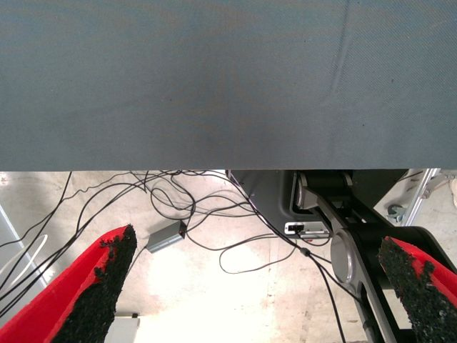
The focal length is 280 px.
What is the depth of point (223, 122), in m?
0.229
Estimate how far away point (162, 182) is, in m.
1.349
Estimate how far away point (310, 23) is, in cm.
19.2
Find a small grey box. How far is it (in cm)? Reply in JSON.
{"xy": [172, 234], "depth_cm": 145.1}
